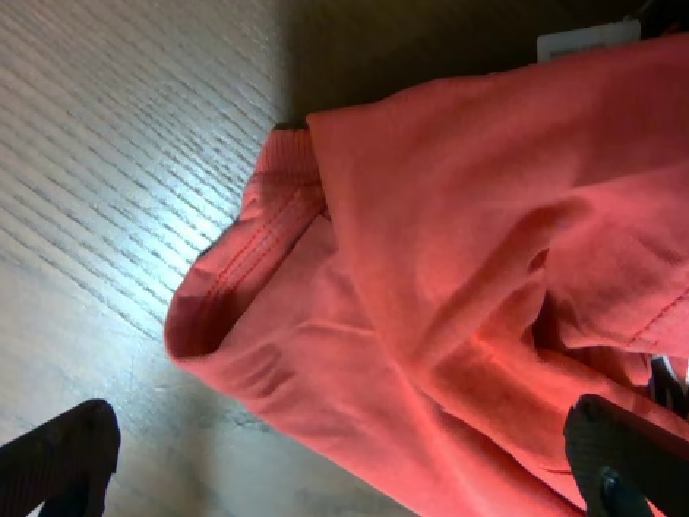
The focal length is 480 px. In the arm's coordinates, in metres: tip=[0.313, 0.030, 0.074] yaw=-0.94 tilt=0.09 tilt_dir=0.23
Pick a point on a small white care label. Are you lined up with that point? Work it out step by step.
Small white care label: pixel (575, 41)
Where the gripper would land: (333, 286)
Offset right in the image ≈ 0.075 m
Offset up in the image ≈ 0.075 m
Image right, in the arm's axes = (cos(yaw), sin(yaw)) = (cos(-0.94), sin(-0.94)) = (0.590, -0.808)
Image up, in the arm's axes = (-sin(yaw), cos(yaw)) = (0.808, 0.590)
Move = offset right · image right + offset up · image up = 0.075 · (0.590, -0.808) + 0.075 · (0.808, 0.590) = (0.105, -0.016) m
Goal = tip + move = (0.313, 0.030) + (0.105, -0.016) = (0.418, 0.014) m
Distance to move = √(0.105² + (-0.016)²) = 0.106 m
Lined up (within 0.02 m)? 0.106 ≥ 0.02, so no
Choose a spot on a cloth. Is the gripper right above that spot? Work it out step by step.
Cloth: pixel (506, 248)
Where the gripper would land: (333, 286)
Offset right in the image ≈ 0.048 m
Offset up in the image ≈ 0.020 m
Image right, in the arm's axes = (cos(yaw), sin(yaw)) = (cos(-0.94), sin(-0.94)) = (0.590, -0.808)
Image up, in the arm's axes = (-sin(yaw), cos(yaw)) = (0.808, 0.590)
Move = offset right · image right + offset up · image up = 0.048 · (0.590, -0.808) + 0.020 · (0.808, 0.590) = (0.044, -0.027) m
Goal = tip + move = (0.313, 0.030) + (0.044, -0.027) = (0.357, 0.003) m
Distance to move = √(0.044² + (-0.027)²) = 0.052 m
Lined up (within 0.02 m)? 0.052 ≥ 0.02, so no
